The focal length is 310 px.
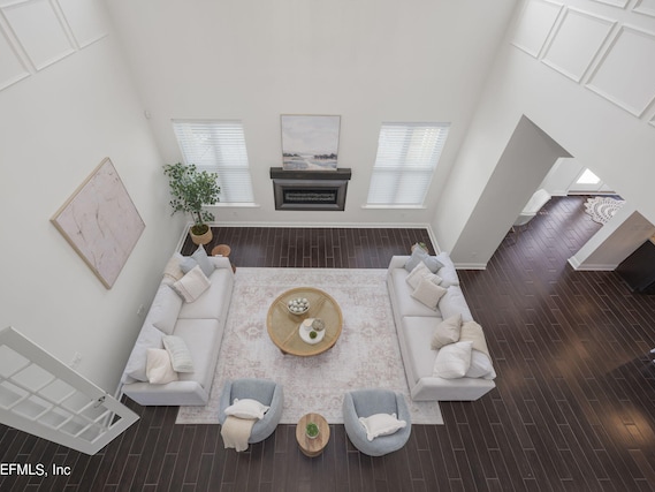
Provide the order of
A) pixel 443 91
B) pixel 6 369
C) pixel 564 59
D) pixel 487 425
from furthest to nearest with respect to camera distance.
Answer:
pixel 443 91, pixel 487 425, pixel 564 59, pixel 6 369

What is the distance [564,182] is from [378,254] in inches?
195

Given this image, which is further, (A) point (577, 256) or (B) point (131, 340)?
(A) point (577, 256)

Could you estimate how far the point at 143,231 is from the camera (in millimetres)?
4572

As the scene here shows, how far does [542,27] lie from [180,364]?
5.69 meters

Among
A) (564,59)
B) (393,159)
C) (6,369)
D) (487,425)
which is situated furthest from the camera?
(393,159)

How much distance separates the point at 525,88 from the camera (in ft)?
12.6

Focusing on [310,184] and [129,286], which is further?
[310,184]

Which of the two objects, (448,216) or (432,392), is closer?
(432,392)

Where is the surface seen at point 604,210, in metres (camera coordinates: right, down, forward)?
(6.24, -0.81, 7.31)

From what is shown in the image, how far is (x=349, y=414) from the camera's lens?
11.5 ft

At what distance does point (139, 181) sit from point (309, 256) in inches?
122

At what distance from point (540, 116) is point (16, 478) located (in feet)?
23.3

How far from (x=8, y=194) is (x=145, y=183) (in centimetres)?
228

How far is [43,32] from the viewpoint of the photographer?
287cm

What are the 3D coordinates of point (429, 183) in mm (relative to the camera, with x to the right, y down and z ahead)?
(1946, -1195, 6028)

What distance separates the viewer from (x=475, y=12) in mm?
4107

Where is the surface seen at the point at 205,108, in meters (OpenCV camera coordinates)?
(-1.95, -2.17, 4.78)

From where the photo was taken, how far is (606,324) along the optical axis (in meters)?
5.17

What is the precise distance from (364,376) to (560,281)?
162 inches

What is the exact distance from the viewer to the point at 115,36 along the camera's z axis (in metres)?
3.98

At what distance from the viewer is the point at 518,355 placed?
15.5 ft

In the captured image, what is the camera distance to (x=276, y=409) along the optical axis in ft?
11.5
